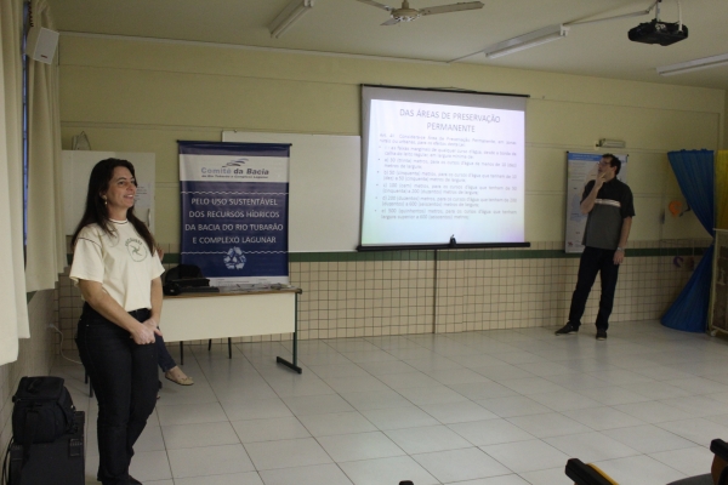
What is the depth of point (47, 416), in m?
2.777
